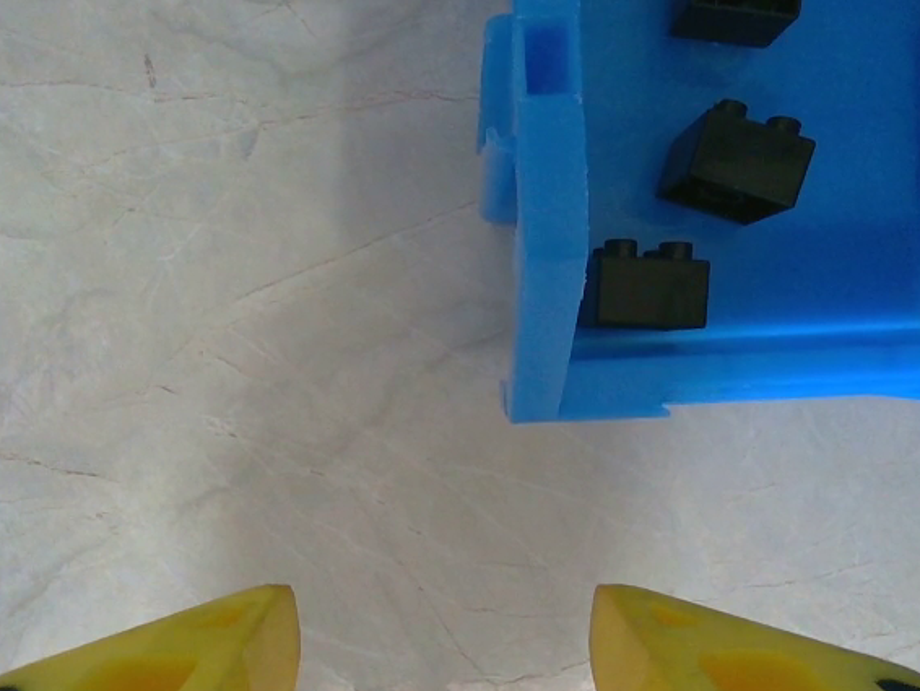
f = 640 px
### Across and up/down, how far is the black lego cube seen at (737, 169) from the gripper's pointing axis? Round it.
0.08 metres right, 0.05 metres up

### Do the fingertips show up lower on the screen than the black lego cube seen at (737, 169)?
yes

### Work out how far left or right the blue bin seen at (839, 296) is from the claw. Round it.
0.13 metres right

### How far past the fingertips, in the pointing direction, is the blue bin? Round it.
~0.13 metres

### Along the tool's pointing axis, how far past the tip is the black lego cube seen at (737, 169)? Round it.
~0.12 metres

